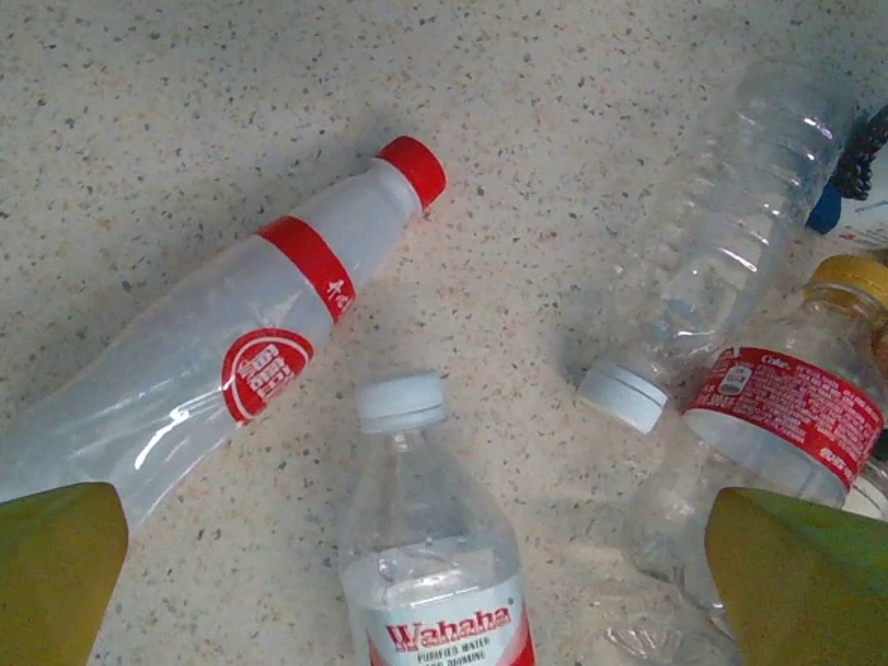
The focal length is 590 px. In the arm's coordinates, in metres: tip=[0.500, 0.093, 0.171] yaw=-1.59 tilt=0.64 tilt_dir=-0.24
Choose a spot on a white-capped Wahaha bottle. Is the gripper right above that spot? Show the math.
White-capped Wahaha bottle: pixel (428, 577)
Going straight down, the gripper lands at: (357, 439)
Offset right in the picture ≈ 0.019 m
Offset up in the picture ≈ -0.038 m
Picture right, in the arm's axes = (cos(yaw), sin(yaw)) = (cos(-1.59), sin(-1.59)) = (-0.019, -1.000)
Picture up, in the arm's axes = (-sin(yaw), cos(yaw)) = (1.000, -0.019)
Move = offset right × picture right + offset up × picture up = 0.019 × (-0.019, -1.000) + (-0.038) × (1.000, -0.019) = (-0.038, -0.018) m
Target = tip + move = (0.500, 0.093) + (-0.038, -0.018) = (0.462, 0.075) m
Length of the move = √((-0.038)² + (-0.018)²) = 0.042 m
Lined up (within 0.02 m)? 0.042 ≥ 0.02, so no
